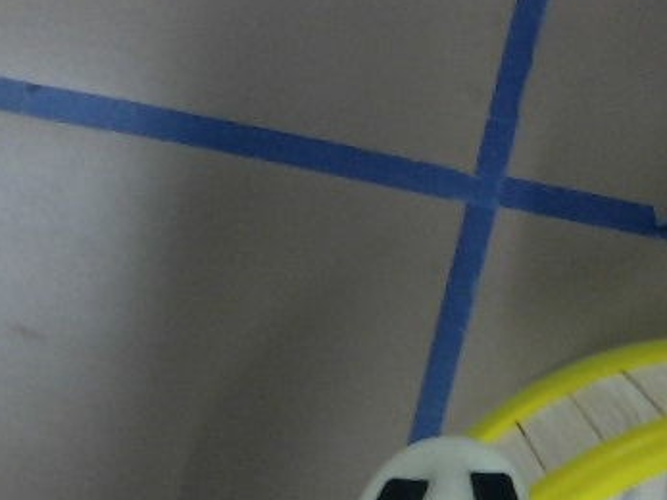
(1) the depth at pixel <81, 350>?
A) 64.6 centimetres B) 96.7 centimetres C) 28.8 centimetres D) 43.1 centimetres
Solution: C)
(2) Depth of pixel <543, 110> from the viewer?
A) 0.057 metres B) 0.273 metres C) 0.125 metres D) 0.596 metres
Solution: B)
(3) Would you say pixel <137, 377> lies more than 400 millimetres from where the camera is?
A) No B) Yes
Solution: A)
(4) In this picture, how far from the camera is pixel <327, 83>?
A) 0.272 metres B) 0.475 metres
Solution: A)
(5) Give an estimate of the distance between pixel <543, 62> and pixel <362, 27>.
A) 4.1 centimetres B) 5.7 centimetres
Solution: B)
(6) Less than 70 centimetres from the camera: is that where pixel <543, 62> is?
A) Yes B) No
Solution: A)
